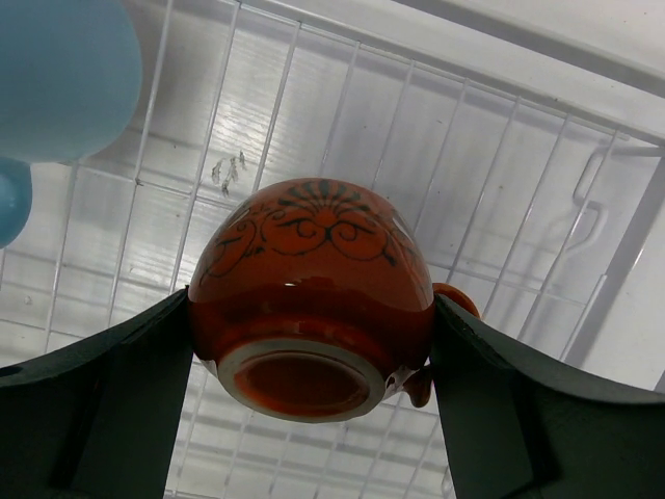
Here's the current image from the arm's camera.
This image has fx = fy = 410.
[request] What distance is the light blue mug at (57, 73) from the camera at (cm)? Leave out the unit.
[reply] 12.6
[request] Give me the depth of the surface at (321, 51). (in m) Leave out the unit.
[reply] 0.219
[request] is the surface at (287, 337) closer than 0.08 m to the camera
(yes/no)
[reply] No.
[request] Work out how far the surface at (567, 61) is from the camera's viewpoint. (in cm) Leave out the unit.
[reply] 22.8
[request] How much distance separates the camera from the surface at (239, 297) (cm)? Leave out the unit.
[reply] 10.8
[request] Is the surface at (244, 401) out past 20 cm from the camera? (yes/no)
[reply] No.
